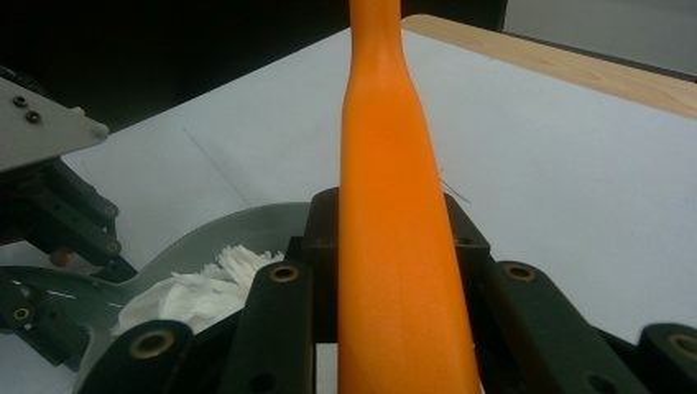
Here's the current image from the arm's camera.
Okay, how far behind point <633, 265> does point <122, 207> sit? Measure in centimetres. 8.4 cm
Work out how far point <390, 189> is from the camera's viewpoint. Measure in centimetres. 8.3 cm
Is point <638, 110> nearer to the point the photo was taken from than point <687, 248>? Yes or no? No
Work out how far point <378, 146> is from the camera's viewpoint. Measure in centimetres. 9.0 cm
How far away does point <364, 334> sit from the point where this was shot? Measure in centimetres. 6.6 cm
What's the spatial distance between point <638, 110> and point <390, 189>? Measure in centimetres. 32.0 cm
Find the distance between point <364, 334> and point <633, 265>. Measure in centimetres. 21.3 cm
